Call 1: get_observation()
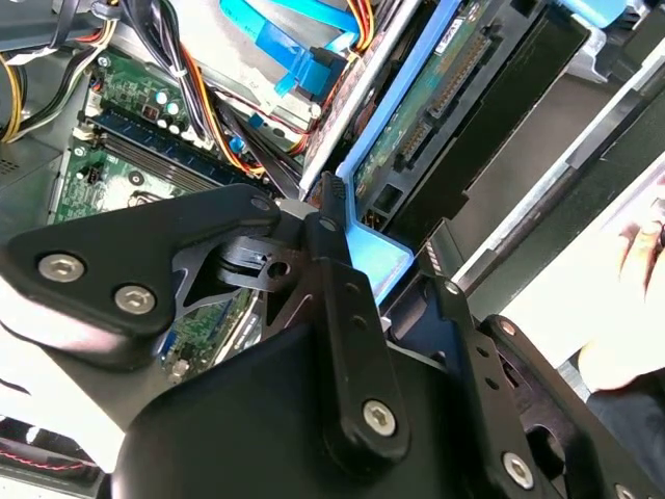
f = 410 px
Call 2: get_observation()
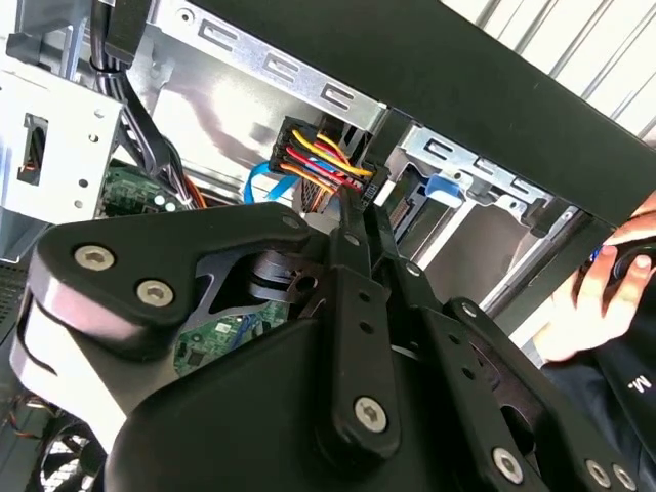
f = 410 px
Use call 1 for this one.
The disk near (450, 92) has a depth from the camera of 13.1cm.
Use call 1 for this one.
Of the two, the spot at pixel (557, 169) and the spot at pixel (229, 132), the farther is the spot at pixel (229, 132).
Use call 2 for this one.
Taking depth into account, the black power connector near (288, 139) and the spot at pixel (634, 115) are 34.5cm apart.
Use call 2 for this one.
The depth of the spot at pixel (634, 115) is 35.2cm.
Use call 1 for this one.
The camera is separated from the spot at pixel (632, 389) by 53.8cm.
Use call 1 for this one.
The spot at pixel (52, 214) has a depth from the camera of 34.8cm.
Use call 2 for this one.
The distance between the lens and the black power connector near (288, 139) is 17.2cm.
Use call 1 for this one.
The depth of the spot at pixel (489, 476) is 6.5cm.
